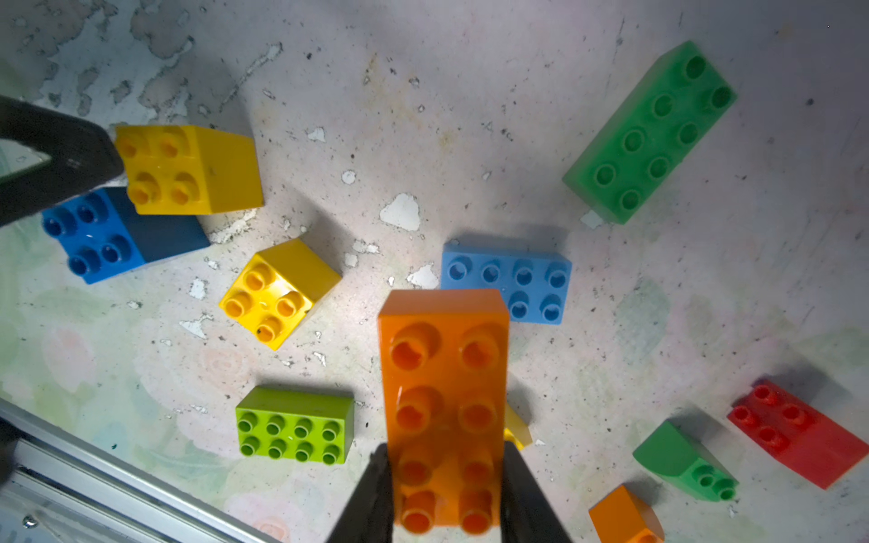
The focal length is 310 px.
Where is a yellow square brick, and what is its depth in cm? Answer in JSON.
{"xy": [191, 166], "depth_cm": 12.0}
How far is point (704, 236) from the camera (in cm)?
16.2
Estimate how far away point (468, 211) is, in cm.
16.2
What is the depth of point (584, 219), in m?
0.16
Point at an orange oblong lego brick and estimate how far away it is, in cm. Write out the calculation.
Pixel: (441, 329)
Endpoints: (385, 413), (503, 411)
Size in the image = √((503 - 385)² + (413 - 411)²) = 118 px
Physical size ≈ 3.0 cm
Distance from the camera = focal length × physical size / size in the image = 310 × 3.0 / 118 = 7.9 cm
